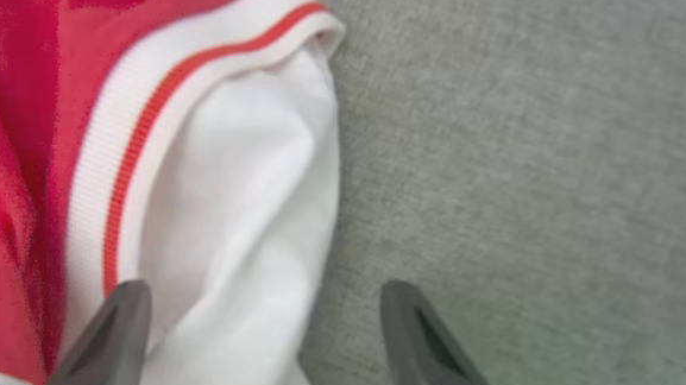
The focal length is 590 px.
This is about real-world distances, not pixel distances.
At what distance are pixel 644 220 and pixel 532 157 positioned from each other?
2.6cm

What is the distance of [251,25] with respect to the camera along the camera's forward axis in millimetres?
116

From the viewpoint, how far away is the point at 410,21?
0.448 feet

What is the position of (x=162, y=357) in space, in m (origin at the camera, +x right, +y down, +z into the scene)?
(-0.031, 0.028, 0.094)

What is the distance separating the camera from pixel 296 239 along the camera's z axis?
0.10 metres

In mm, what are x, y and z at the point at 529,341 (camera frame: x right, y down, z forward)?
(38, 30, 121)

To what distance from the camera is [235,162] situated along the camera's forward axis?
0.332 feet

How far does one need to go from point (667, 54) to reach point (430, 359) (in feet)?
0.30

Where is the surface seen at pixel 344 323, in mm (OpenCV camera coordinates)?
(0, 27, 121)

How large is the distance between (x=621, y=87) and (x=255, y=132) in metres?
0.08

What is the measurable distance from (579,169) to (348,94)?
5.1cm

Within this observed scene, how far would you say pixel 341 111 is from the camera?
0.432 ft

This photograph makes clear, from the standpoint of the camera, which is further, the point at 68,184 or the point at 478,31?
the point at 478,31

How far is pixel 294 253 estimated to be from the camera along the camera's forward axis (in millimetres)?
102

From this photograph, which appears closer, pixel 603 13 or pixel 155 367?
pixel 155 367

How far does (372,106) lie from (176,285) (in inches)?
2.34

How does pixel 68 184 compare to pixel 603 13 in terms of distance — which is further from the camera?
pixel 603 13

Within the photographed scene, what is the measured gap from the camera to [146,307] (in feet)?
0.31

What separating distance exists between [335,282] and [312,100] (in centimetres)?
3.8

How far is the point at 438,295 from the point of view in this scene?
4.83 inches

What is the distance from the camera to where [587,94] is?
0.13 m
